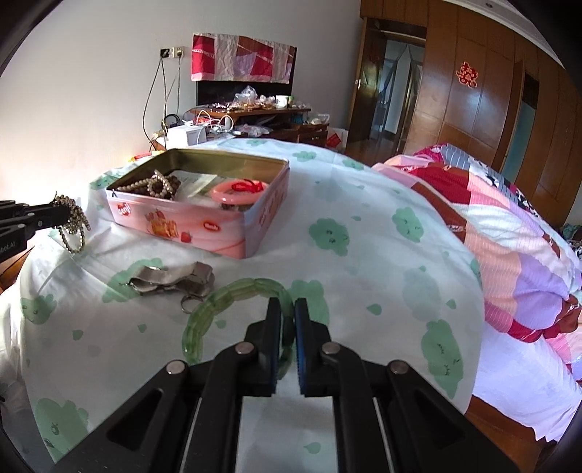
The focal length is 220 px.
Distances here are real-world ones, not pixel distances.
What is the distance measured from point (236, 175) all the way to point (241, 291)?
0.24m

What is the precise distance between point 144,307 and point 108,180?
28.8cm

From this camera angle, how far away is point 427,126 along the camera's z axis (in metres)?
2.11

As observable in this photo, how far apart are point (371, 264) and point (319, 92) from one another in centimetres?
257.7

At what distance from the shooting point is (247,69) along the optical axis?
1.24m

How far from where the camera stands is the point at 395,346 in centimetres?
14.0

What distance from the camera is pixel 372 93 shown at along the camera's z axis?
9.141ft

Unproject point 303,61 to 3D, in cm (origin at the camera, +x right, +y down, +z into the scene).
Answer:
(19.9, -184.4, 162.5)

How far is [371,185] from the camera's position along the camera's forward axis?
1.130 ft

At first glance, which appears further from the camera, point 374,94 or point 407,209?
point 374,94

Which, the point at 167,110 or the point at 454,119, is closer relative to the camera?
the point at 167,110

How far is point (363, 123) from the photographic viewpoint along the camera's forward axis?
10.079 ft

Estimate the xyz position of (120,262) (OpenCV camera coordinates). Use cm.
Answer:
(-16.5, 1.4, 18.1)

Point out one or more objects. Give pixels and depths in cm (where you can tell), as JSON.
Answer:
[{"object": "green jade bangle", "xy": [218, 302]}, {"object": "gold bead bracelet", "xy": [75, 222]}, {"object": "open pink tin box", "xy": [204, 222], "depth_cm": 18.6}, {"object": "silver mesh watch band", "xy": [171, 280]}]

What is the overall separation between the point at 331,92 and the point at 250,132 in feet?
5.31

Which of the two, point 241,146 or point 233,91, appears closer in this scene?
point 241,146

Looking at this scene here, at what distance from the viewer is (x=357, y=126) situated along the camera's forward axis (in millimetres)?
2945

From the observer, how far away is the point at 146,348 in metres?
0.12
